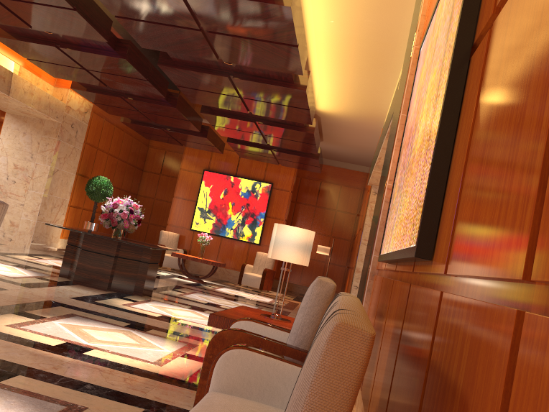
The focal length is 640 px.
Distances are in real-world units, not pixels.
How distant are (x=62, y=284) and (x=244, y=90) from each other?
12.4 feet

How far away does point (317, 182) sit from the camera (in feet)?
64.3

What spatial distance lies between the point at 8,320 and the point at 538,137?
201 inches

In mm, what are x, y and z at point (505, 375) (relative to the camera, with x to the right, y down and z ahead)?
(380, 279, 1083)

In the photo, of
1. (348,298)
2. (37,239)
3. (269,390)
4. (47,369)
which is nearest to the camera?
(348,298)

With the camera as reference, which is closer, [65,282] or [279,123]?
[65,282]

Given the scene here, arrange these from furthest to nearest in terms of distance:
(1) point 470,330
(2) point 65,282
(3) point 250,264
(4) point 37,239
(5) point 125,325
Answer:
(3) point 250,264
(4) point 37,239
(2) point 65,282
(5) point 125,325
(1) point 470,330

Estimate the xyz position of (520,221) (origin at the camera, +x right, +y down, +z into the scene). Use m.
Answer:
(0.44, 0.03, 1.17)

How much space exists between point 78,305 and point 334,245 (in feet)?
42.6

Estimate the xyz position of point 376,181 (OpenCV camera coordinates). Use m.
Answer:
(1.91, -0.46, 12.00)

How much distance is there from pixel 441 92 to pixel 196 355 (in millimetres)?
3965

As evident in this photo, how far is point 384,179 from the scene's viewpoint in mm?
5608

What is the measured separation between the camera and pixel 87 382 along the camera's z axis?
13.0ft

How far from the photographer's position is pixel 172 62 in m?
8.92

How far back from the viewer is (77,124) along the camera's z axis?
1410 centimetres

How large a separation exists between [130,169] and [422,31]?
14.8 meters

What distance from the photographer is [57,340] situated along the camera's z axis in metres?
5.00

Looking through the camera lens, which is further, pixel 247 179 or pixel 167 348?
pixel 247 179

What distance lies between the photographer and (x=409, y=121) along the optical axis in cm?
392

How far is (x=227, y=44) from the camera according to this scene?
24.2ft

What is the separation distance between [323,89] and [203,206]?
6803mm

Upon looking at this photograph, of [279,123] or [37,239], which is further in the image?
[37,239]

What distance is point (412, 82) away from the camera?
17.6 feet
